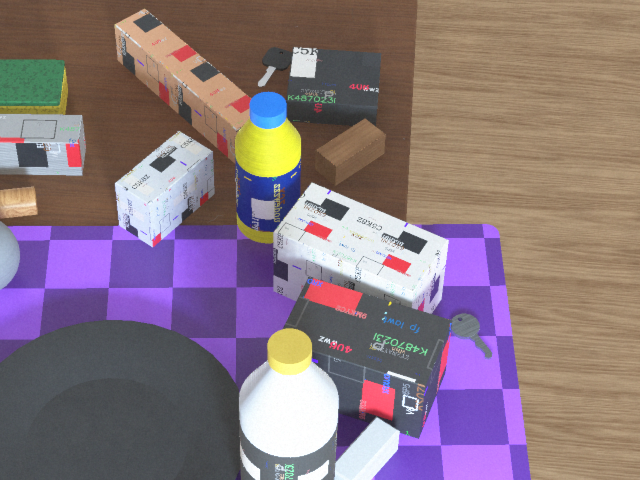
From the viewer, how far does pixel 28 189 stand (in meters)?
1.432

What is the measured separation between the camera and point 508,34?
111.55 inches

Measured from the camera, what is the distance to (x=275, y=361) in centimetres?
109.8

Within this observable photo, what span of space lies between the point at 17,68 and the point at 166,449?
42.3cm

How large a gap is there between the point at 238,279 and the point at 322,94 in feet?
0.701

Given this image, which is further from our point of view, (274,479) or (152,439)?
(152,439)

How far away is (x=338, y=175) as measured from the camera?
1.470 meters

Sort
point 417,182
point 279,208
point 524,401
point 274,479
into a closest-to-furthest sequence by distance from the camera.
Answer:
1. point 274,479
2. point 279,208
3. point 524,401
4. point 417,182

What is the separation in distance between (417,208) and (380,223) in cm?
122.6

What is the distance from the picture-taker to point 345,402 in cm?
129.9

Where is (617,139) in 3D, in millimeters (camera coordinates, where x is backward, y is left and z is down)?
(-2673, -482, -163)

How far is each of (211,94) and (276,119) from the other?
164mm

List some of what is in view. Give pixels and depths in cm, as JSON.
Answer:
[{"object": "bottle", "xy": [288, 414], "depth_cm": 112.1}]

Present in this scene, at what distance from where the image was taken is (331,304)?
4.250 feet

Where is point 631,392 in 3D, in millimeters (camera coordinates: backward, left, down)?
(-2343, -443, 217)

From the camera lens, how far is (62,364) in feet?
4.350

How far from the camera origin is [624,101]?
2.732 m

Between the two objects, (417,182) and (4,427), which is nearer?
(4,427)
